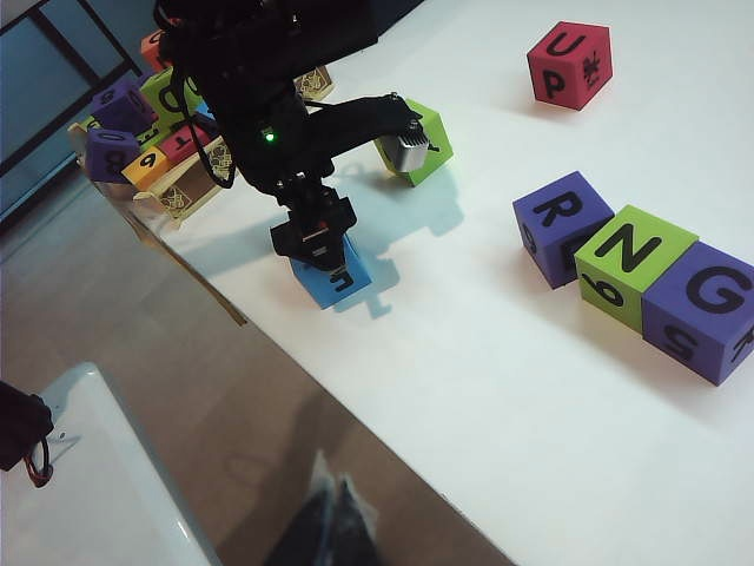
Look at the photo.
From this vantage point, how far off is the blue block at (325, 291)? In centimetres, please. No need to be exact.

Approximately 45 centimeters.

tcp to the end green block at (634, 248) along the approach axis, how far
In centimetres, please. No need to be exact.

Approximately 23 centimeters.

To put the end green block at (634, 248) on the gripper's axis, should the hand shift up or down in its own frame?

Down.

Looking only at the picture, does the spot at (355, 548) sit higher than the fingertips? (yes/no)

No.

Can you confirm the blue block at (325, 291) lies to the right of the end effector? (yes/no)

No.

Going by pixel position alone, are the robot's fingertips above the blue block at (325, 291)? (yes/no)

No.

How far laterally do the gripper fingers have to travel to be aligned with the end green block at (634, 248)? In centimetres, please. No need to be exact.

Right 16 centimeters.

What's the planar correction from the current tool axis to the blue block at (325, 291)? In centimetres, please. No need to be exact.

Left 5 centimeters, down 16 centimeters.

